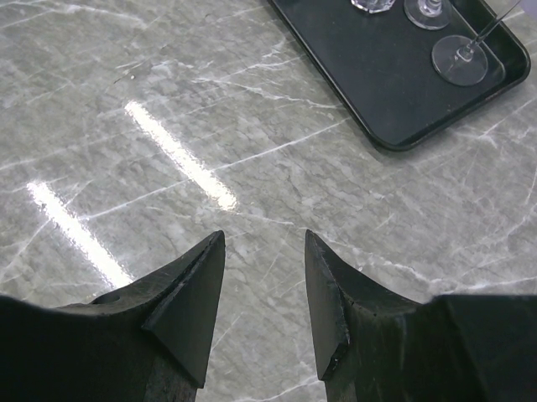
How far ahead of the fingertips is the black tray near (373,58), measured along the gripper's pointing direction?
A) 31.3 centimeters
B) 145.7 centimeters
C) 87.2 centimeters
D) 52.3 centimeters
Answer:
A
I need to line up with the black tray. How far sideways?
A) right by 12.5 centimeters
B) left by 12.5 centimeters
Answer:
A
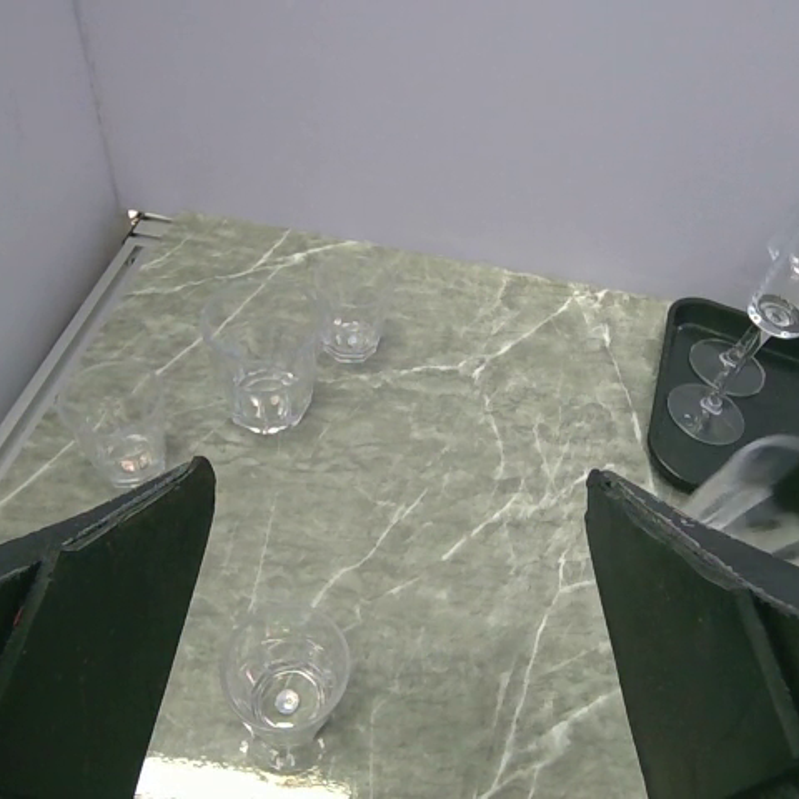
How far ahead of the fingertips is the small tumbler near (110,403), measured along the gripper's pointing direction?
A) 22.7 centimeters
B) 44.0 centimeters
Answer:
A
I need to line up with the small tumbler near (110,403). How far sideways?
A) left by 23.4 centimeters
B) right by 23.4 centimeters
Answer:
A
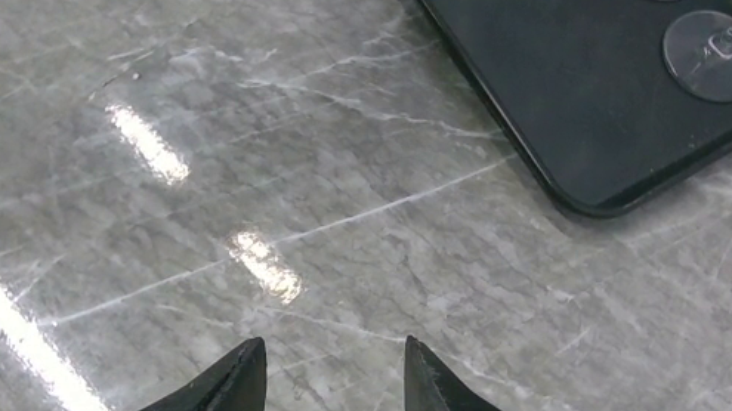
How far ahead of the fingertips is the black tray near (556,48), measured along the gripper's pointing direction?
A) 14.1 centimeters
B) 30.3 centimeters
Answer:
B
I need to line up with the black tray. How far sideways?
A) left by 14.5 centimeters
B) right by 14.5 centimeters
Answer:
B
